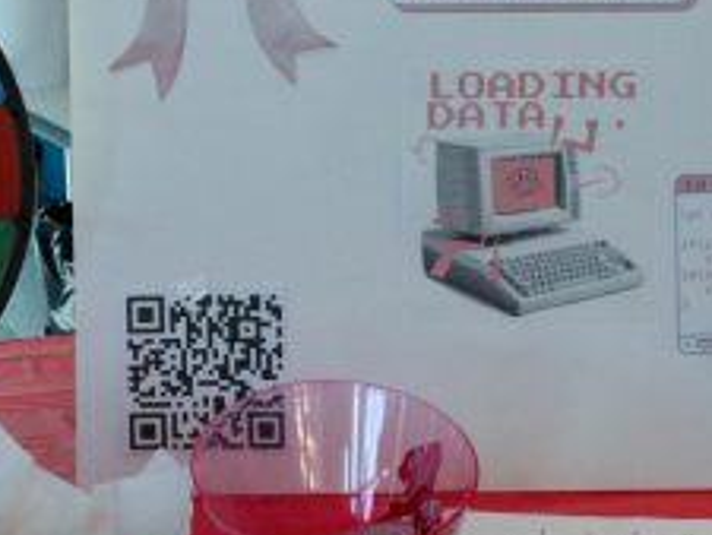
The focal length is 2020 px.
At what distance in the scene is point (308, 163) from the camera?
144 centimetres

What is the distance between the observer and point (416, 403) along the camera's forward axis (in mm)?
1316

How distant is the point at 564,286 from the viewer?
1.45 meters

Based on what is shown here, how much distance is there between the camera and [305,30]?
143cm

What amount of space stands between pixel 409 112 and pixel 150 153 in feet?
0.61

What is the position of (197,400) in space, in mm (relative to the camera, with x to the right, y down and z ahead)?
(-113, 95, 1428)

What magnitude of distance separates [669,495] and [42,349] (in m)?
0.58

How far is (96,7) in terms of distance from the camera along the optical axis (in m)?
1.41

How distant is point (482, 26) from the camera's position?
56.7 inches

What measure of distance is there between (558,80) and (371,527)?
0.39m

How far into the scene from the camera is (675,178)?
1.46 metres

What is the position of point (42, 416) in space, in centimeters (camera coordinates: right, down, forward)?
(-25, 12, 159)

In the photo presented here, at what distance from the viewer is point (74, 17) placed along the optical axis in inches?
55.6

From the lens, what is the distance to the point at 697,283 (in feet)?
4.78

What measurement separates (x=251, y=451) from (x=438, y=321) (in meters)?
0.19

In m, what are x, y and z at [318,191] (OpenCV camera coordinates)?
(-0.03, -0.05, 1.44)

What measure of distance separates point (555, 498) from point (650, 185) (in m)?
0.23

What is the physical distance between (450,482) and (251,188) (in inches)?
12.2
